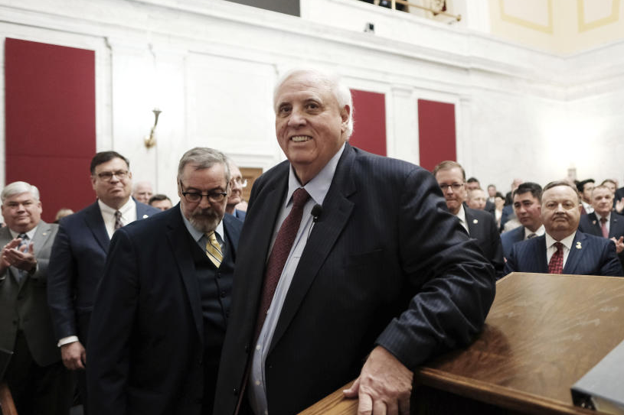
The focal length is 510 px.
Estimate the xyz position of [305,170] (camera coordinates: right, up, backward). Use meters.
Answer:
(-0.02, 0.11, -1.56)

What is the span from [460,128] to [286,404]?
1188 cm

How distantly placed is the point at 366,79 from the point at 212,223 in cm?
941

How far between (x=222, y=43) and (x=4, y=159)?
13.3 ft

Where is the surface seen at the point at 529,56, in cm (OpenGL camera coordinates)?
(582, 405, -1366)

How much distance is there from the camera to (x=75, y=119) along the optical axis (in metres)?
8.11

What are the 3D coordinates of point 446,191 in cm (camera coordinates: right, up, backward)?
(99, 12, -375)

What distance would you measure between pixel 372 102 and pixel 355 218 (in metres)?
10.00

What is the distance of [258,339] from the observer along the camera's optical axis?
58.7 inches

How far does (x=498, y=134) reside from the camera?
42.5 ft

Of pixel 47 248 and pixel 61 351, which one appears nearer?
pixel 61 351

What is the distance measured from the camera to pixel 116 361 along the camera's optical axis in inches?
77.2

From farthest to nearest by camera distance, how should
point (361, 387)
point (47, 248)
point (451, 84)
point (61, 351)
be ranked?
point (451, 84) → point (47, 248) → point (61, 351) → point (361, 387)

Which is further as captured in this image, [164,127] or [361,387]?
[164,127]

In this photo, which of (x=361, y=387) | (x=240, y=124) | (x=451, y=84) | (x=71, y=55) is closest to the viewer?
(x=361, y=387)

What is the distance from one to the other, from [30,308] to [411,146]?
9.45 m

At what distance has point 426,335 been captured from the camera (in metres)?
1.12

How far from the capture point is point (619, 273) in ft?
9.82

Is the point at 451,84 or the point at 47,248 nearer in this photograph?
the point at 47,248

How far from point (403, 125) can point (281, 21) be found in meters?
3.56

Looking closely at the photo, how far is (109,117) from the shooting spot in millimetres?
8411

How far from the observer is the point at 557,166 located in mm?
14233

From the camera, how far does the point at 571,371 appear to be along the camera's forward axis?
92cm
